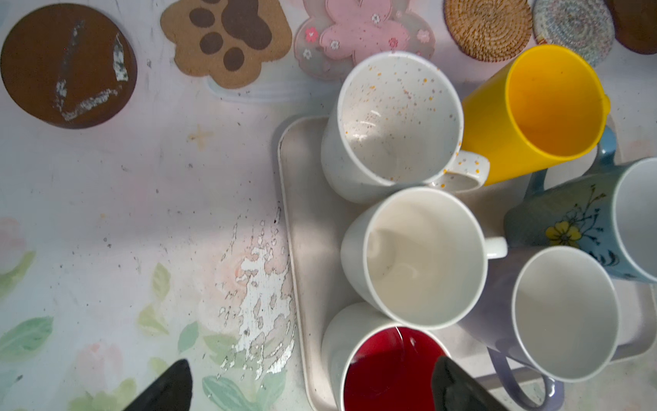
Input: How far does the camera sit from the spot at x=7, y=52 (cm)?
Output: 21.6 cm.
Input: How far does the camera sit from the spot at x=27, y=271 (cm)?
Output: 20.7 cm.
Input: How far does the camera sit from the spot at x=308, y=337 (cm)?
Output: 24.0 cm.
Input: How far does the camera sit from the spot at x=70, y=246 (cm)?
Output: 21.6 cm.
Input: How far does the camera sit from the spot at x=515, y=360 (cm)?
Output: 20.2 cm.
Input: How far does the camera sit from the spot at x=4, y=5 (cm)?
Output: 22.8 cm.
